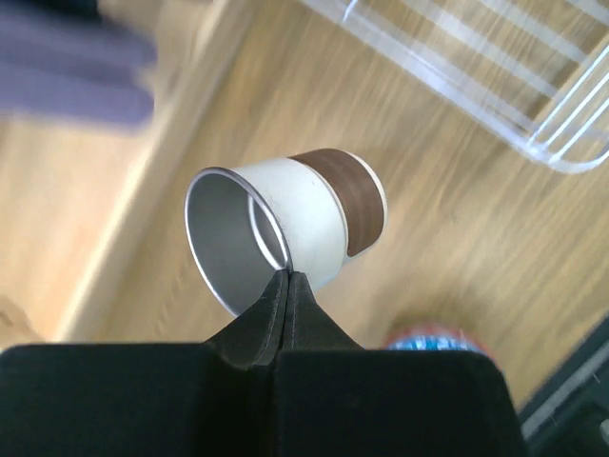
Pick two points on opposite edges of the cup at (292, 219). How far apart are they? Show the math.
Real span ≈ 10.3 cm
Edge pixels: (191, 251), (384, 192)
Span in pixels = sqrt((384 - 191)^2 + (251 - 192)^2) = 202 px
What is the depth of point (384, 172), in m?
0.369
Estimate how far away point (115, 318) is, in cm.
49.7
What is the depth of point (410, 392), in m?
0.031
